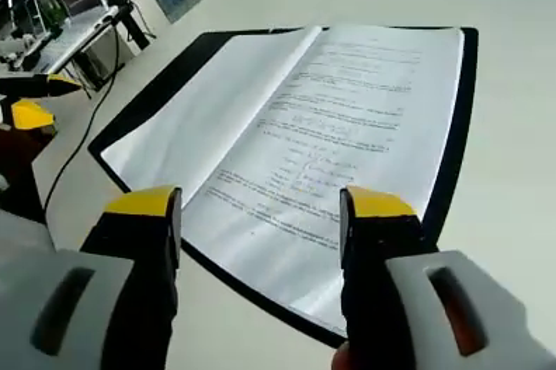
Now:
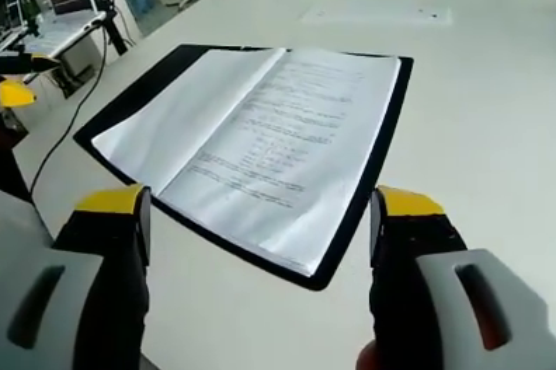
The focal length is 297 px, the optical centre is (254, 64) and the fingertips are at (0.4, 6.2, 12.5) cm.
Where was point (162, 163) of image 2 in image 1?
[178, 178]
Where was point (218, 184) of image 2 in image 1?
[241, 213]
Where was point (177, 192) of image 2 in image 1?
[192, 223]
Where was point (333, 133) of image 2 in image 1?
[390, 137]
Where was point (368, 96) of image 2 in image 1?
[430, 81]
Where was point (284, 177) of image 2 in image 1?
[327, 204]
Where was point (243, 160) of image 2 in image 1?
[273, 180]
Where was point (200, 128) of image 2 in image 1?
[225, 130]
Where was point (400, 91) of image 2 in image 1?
[469, 73]
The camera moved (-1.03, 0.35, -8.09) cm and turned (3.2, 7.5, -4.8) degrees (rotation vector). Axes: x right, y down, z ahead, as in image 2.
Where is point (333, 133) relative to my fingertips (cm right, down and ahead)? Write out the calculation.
In image 1: (390, 137)
Lens distortion: too large to triangulate
Depth by eye ~ 29.9 cm
Right of the camera ~ 8.3 cm
Down from the camera ~ 7.4 cm
From the fingertips = (right, down, depth) - fingertips = (8.3, 7.4, 29.9) - (0.4, 6.2, 12.5) = (7.9, 1.2, 17.4) cm
Would the fingertips close on that exact spot? no
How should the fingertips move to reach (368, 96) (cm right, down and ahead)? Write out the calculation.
In image 1: (430, 81)
Lens distortion: too large to triangulate
Depth by eye ~ 33.3 cm
Right of the camera ~ 13.5 cm
Down from the camera ~ 3.8 cm
From the fingertips = (right, down, depth) - fingertips = (13.5, 3.8, 33.3) - (0.4, 6.2, 12.5) = (13.1, -2.4, 20.8) cm
Would the fingertips close on that exact spot? no
